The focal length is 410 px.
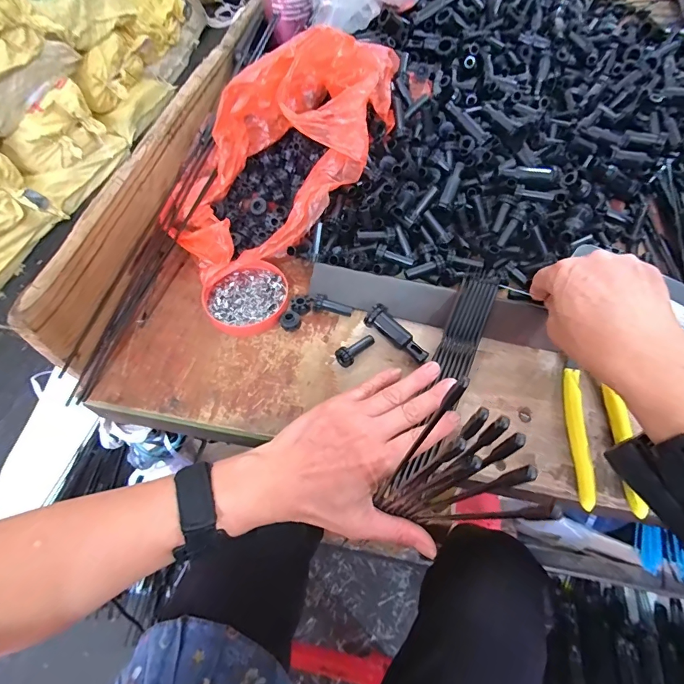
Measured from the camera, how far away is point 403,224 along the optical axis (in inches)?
15.79

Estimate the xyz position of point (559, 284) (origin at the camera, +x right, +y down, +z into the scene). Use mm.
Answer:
(156, -41, 291)

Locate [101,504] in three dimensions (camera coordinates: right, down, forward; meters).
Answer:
(-0.159, 0.108, 0.268)

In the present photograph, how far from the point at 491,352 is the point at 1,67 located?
5.267ft

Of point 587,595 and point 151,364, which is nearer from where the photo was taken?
point 151,364

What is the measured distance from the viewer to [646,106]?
1.609 feet

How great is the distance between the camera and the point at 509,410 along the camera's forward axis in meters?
0.34

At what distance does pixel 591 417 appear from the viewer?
345mm

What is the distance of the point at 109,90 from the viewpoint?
1582mm

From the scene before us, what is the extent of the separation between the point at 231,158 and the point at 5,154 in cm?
143.8

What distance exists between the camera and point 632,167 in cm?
48.1

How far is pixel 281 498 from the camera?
0.29m

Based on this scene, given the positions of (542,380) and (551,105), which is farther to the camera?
(551,105)

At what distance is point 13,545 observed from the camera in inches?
9.47

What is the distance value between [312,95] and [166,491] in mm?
433

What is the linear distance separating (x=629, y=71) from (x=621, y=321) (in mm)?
486

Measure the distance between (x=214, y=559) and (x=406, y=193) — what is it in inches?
16.44

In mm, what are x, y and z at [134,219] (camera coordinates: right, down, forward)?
(-202, -119, 395)

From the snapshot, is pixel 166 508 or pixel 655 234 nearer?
pixel 166 508

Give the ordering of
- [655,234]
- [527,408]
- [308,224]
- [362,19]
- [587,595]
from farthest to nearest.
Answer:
1. [587,595]
2. [362,19]
3. [655,234]
4. [308,224]
5. [527,408]

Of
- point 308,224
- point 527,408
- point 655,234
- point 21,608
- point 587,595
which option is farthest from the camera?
point 587,595

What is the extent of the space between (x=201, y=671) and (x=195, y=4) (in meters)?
2.87

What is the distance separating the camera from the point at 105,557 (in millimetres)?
247
